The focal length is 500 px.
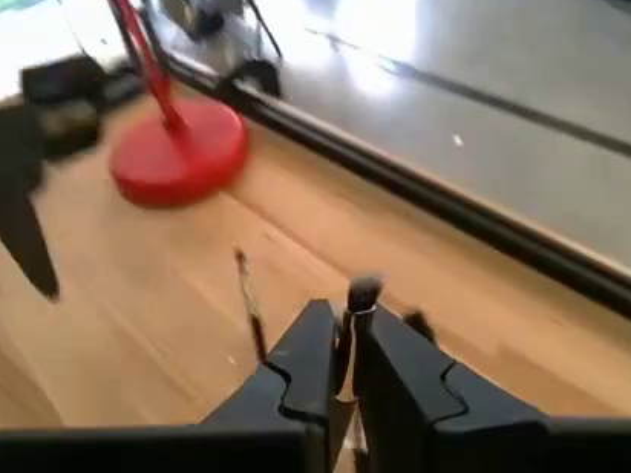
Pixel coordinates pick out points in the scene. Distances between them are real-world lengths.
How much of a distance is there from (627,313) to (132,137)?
468 millimetres

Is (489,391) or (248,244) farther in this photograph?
(248,244)

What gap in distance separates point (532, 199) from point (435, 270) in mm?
1350

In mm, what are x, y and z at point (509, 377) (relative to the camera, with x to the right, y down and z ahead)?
(127, 92, 329)

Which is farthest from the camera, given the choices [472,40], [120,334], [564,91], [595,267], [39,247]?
[472,40]

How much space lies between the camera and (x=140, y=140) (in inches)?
20.08

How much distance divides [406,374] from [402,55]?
7.762 feet

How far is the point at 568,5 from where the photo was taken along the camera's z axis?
7.832 ft

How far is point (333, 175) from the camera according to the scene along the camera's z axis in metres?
0.481

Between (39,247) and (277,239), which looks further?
(277,239)

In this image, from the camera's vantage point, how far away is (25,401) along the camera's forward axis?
354 mm

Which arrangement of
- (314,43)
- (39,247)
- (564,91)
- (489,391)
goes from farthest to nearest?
(314,43), (564,91), (39,247), (489,391)

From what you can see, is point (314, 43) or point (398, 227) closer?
point (398, 227)

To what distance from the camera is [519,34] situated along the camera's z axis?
225.8 centimetres

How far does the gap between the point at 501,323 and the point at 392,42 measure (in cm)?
222.8

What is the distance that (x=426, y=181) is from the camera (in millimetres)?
433

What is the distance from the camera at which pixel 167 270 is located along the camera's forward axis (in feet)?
1.393

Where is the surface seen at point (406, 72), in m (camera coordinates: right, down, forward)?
(0.395, -0.713, 2.168)

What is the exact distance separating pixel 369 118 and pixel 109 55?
141.7 centimetres

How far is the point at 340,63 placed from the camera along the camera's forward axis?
7.479 feet

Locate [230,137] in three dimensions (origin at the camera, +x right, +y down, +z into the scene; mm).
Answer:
(-86, -100, 497)

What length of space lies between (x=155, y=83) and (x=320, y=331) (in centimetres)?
43.7

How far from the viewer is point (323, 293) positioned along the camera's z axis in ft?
1.281
